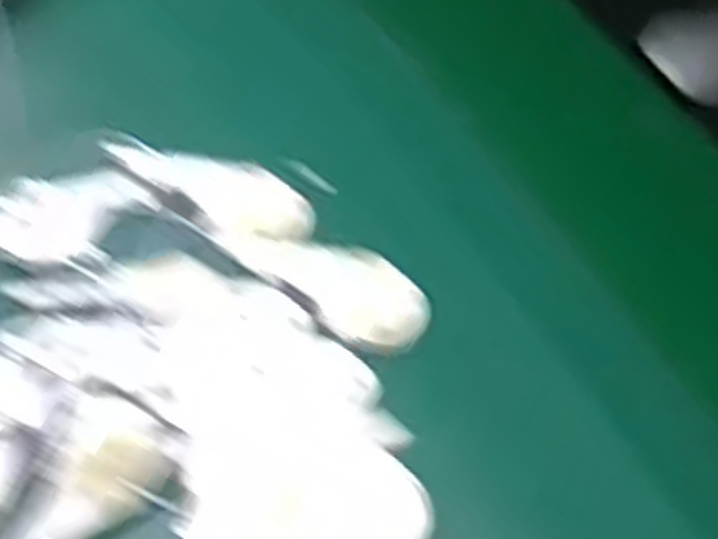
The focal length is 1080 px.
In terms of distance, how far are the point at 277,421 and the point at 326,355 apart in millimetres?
43

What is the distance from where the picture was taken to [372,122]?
0.806 m

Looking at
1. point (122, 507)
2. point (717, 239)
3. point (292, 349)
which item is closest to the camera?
point (122, 507)

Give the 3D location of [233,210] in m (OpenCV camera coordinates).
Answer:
(-0.063, -0.029, 0.555)

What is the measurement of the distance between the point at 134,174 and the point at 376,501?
0.219m

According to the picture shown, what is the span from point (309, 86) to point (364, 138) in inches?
2.15

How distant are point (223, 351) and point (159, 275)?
0.185 ft

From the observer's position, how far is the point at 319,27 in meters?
0.808

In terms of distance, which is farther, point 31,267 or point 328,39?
point 328,39

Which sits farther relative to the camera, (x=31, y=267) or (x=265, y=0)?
(x=265, y=0)

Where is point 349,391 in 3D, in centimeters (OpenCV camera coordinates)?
(-0.4, 5.5, 48.3)

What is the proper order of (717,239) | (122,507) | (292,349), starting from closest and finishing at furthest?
(122,507), (292,349), (717,239)

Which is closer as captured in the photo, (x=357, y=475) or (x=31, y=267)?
(x=357, y=475)

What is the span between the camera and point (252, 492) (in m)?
0.447

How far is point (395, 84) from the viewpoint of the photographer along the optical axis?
0.808 m

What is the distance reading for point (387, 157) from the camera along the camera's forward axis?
2.641 ft

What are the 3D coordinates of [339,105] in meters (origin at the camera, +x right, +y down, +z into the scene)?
(-0.013, -0.119, 0.806)

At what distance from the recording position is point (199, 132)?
2.602ft

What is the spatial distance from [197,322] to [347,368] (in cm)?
7.3

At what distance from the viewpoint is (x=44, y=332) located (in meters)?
0.499

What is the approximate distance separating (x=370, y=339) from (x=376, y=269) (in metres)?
0.040

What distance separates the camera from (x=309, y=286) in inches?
20.68

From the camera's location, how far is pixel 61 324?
19.76 inches
